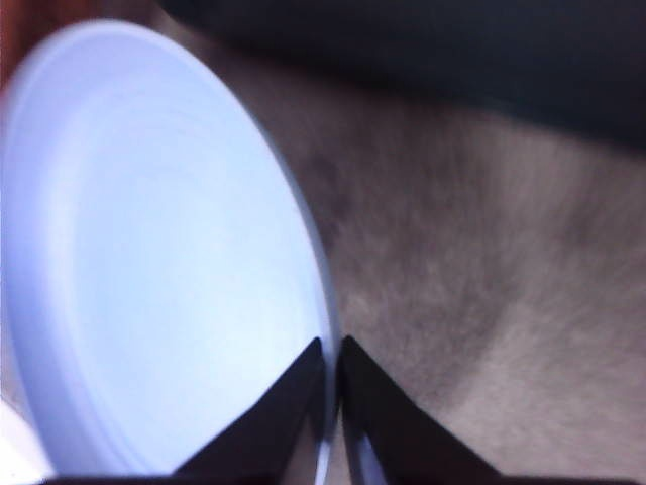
the point at (599, 45) camera range - 14.3 centimeters
the plate at (152, 254) camera range - 17.4 centimeters
the point at (459, 335) camera range - 17.0 centimeters
the point at (270, 318) camera range - 14.3 centimeters
the point at (516, 444) camera range - 16.3 centimeters
the point at (314, 135) camera range - 19.3 centimeters
the point at (512, 237) distance from lens - 16.1 centimeters
depth at the point at (430, 25) - 16.5 centimeters
